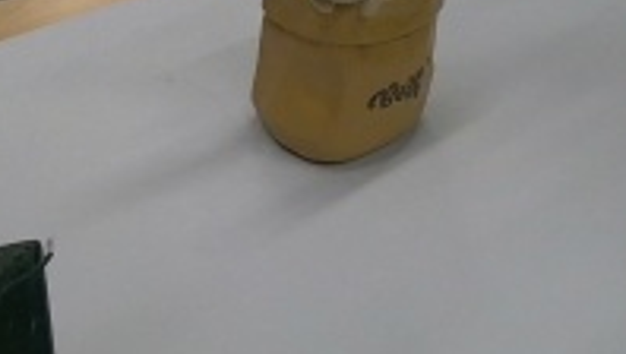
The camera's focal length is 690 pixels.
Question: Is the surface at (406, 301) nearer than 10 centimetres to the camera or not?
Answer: no

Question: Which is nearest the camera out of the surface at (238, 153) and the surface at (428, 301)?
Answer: the surface at (428, 301)

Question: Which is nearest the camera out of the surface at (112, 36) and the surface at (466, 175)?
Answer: the surface at (466, 175)

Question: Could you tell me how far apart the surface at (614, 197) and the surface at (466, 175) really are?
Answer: 6.4 centimetres

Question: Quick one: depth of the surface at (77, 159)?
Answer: 31.6 centimetres

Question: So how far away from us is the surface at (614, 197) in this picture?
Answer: 30.7 centimetres

